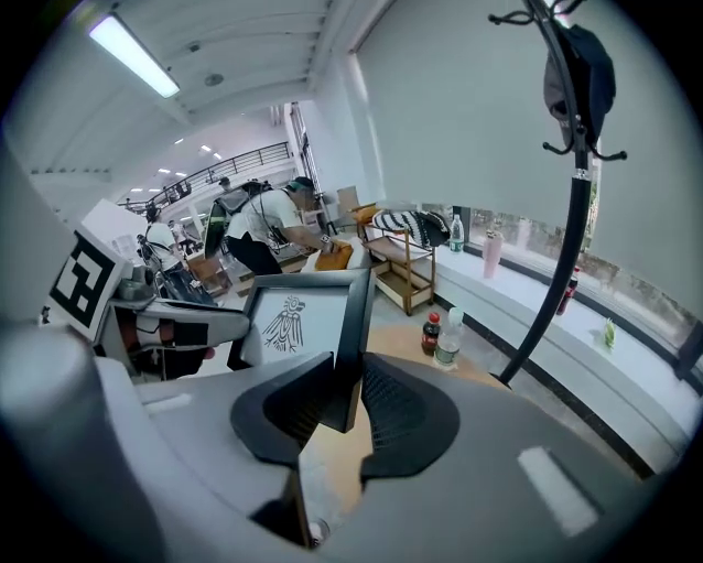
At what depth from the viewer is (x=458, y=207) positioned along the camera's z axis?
1.020 meters

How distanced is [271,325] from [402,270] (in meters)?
1.622

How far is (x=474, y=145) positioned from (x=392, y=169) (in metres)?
0.901

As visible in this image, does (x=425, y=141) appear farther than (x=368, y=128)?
No

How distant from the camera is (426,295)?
1.297 meters

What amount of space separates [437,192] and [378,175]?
0.838 meters

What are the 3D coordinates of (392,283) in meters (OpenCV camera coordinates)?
(0.415, 0.023, 1.645)

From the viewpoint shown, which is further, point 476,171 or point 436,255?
point 436,255

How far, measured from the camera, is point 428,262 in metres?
1.237

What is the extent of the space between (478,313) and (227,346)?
2.110m

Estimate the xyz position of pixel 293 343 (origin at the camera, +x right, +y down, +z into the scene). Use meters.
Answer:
(-0.046, 0.050, 0.126)

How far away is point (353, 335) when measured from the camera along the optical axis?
0.104 m

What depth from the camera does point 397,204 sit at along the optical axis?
103.7 centimetres

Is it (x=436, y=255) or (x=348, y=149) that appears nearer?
(x=436, y=255)

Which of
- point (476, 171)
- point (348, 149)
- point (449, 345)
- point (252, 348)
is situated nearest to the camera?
point (252, 348)

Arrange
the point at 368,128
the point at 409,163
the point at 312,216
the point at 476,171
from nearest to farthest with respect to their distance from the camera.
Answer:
1. the point at 476,171
2. the point at 409,163
3. the point at 368,128
4. the point at 312,216

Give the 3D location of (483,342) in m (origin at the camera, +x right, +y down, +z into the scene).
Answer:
(0.887, 0.416, 0.924)

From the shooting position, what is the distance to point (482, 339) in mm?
937

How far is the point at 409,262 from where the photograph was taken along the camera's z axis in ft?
3.437

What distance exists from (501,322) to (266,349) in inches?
45.62

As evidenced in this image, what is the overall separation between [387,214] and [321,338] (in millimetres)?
1071

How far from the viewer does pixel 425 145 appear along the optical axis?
3.214ft

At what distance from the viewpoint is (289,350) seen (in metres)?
0.125
